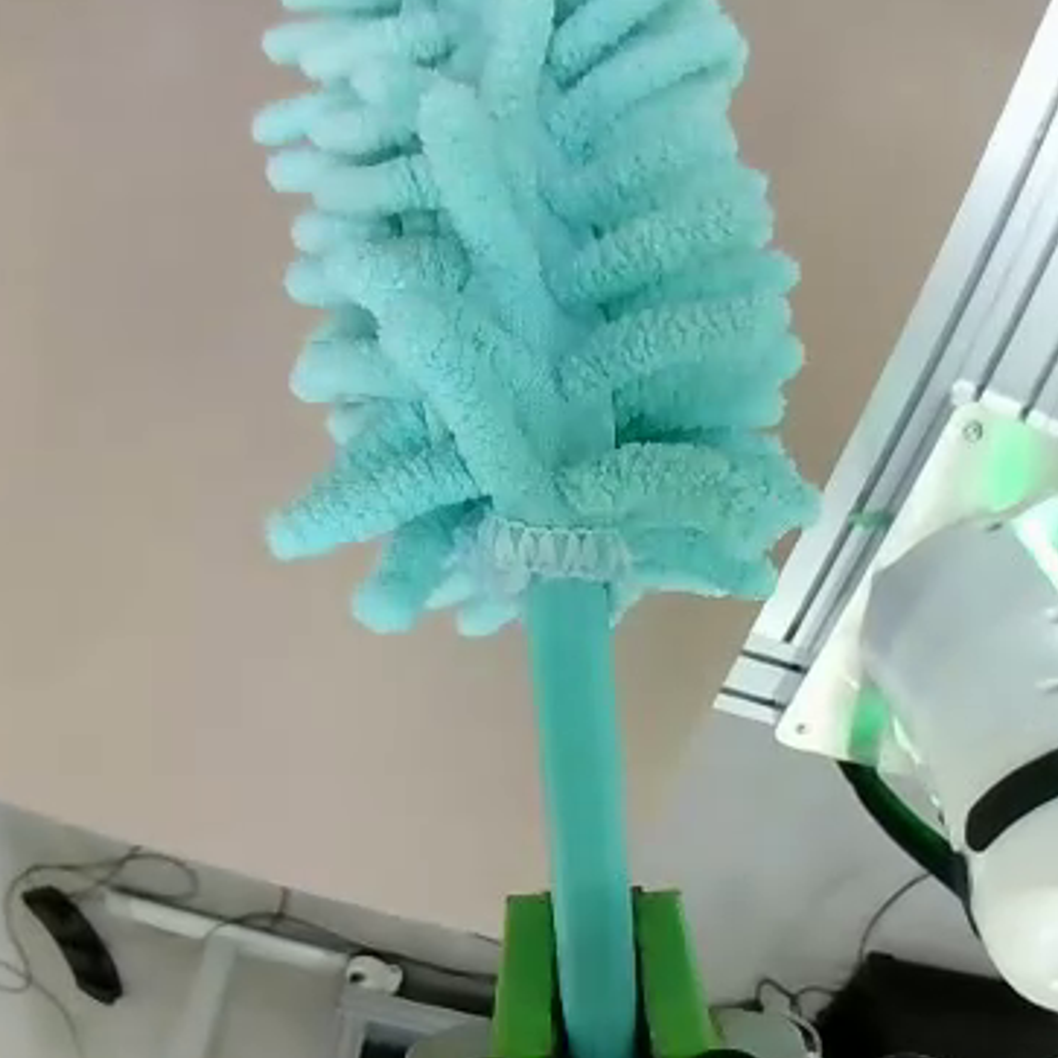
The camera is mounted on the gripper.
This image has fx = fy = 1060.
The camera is 14.0 inches above the table.
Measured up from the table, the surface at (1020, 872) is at 3.4 inches.
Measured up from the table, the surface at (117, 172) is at 0.0 inches.
